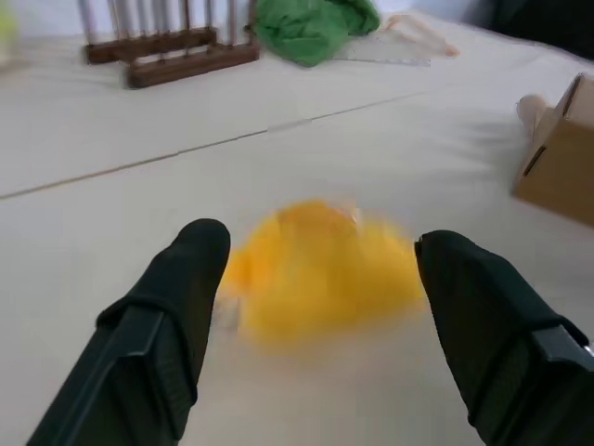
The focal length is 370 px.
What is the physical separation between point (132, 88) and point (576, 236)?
468 millimetres

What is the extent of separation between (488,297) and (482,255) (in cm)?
1.1

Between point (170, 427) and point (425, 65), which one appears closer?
point (170, 427)

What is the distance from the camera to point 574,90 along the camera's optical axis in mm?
318

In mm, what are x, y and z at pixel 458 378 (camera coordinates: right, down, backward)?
(36, 35, -82)

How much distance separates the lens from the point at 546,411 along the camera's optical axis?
0.203 ft

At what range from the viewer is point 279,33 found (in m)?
0.539

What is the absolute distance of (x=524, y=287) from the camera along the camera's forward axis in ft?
0.230

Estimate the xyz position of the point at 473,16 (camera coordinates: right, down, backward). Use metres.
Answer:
(0.443, -0.522, -0.908)

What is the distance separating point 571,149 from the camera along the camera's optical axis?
0.273 meters

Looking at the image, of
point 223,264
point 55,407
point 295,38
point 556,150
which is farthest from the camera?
point 295,38

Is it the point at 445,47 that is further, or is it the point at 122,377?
the point at 445,47

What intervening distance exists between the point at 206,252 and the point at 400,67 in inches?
21.80

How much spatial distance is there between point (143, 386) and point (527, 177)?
329 mm

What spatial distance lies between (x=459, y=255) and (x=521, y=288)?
1.6 cm

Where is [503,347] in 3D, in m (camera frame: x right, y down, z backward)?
(0.038, 0.023, -0.067)

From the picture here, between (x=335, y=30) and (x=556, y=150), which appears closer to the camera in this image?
(x=556, y=150)

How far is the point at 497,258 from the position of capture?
7.8 cm

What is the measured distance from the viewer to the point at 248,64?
510 millimetres

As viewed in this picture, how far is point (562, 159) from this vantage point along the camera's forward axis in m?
0.280

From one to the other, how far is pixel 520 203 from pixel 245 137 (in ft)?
0.835

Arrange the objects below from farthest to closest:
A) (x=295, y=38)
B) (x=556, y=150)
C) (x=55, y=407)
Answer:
(x=295, y=38) → (x=556, y=150) → (x=55, y=407)

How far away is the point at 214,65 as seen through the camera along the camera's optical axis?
474 mm
